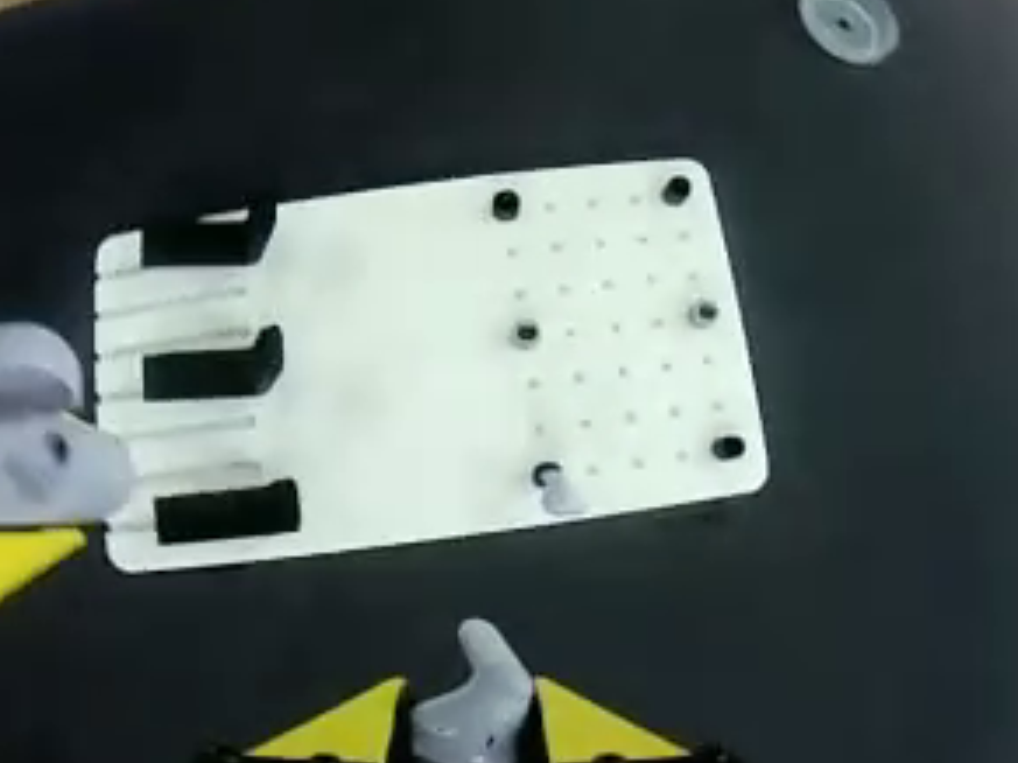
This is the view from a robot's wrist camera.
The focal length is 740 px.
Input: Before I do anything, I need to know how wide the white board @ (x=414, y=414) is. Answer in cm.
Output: 15.8
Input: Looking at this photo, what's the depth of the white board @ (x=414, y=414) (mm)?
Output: 312
